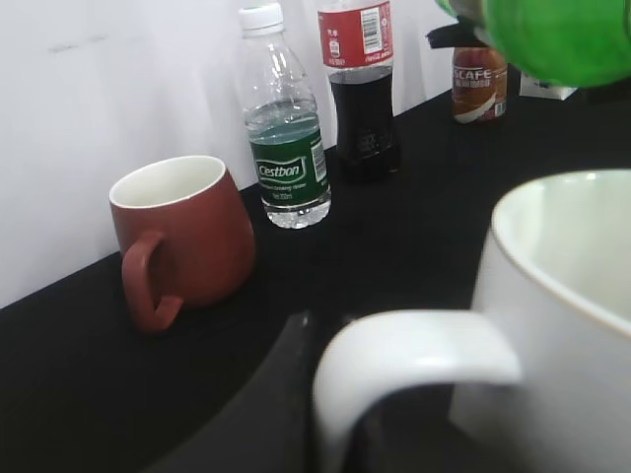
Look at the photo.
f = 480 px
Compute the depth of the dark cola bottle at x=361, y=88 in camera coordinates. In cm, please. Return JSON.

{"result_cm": 38.5}

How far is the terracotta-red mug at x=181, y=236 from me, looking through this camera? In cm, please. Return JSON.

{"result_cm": 27.7}

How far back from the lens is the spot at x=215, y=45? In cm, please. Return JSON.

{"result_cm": 40.3}

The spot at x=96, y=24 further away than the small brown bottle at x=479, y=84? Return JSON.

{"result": false}

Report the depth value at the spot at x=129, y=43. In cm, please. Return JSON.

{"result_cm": 36.2}

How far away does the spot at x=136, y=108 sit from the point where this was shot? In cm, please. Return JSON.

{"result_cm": 38.0}

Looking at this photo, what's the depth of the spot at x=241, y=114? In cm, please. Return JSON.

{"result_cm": 43.7}

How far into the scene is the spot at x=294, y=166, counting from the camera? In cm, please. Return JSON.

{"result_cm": 34.8}

